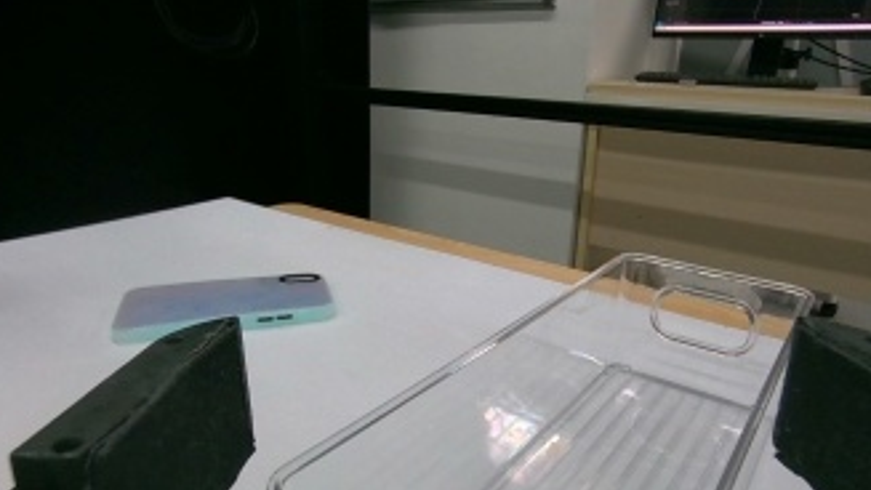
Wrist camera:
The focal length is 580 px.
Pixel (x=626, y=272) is 6 cm above the work surface.
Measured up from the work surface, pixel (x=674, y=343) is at 2 cm.
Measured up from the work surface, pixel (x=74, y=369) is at 0 cm.
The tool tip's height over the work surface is 12 cm.
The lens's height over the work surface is 17 cm.
